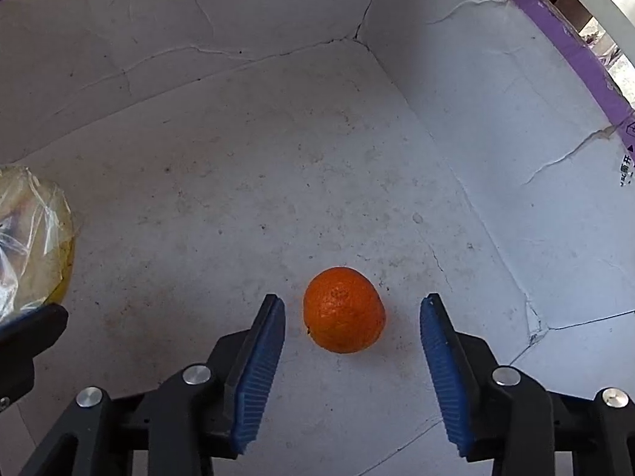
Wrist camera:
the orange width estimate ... 3.2 centimeters
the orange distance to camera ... 14.2 centimeters
